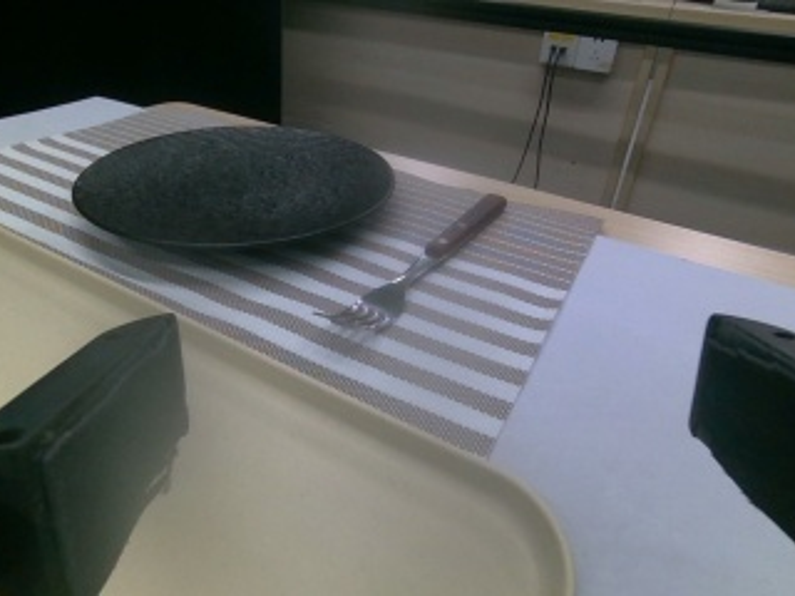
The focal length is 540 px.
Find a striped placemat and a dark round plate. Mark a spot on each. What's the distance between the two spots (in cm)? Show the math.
Striped placemat: pixel (438, 371), depth: about 24.2 cm
Dark round plate: pixel (224, 187), depth: about 38.2 cm
Gap across the image: about 17.7 cm
Depth gap = 38.2 - 24.2 = 14.0 cm
Total distance = sqrt(gap across the image^2 + depth gap^2) = sqrt(17.7^2 + 14.0^2) = 22.6 cm
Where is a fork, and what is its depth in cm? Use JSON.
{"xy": [376, 309], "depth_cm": 27.8}
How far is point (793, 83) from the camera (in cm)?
116.0
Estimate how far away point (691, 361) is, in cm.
25.7
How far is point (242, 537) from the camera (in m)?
0.17
